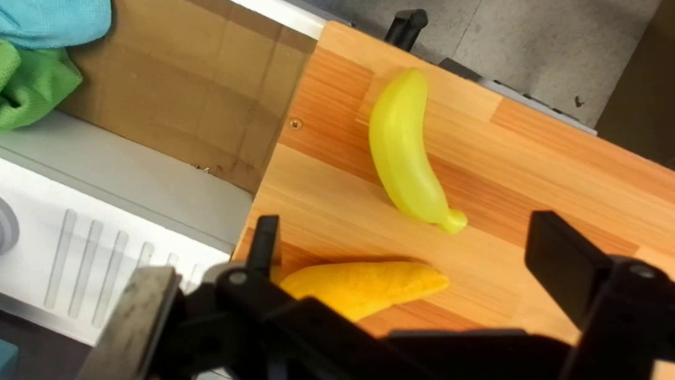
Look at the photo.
I'd like the distance from the camera to the spot at pixel [397, 304]. Reply in plain English. -> Approximately 0.310 metres.
How far apart are the spot at pixel [401, 304] and the spot at pixel [23, 122] in real space, point to point? Reply in plain English. -> 0.290 metres or so.
Measured from the camera, is the spot at pixel [401, 304] farther than the spot at pixel [625, 32]? (yes/no) -> No
Checking: how far is the spot at pixel [118, 278] from my camera right now? Reply in plain English. -> 0.323 metres from the camera.
Tell me how far into the scene the spot at pixel [23, 122] sits, measured from the camera. Reply in plain English. -> It's roughly 0.312 metres from the lens.
Which one's nearer, the spot at pixel [221, 60] or the spot at pixel [432, 260]? Reply in plain English. -> The spot at pixel [432, 260] is closer to the camera.
Distance from the spot at pixel [118, 278] to the spot at pixel [397, 304]? Reply in plain English. -> About 0.197 metres, straight-line.
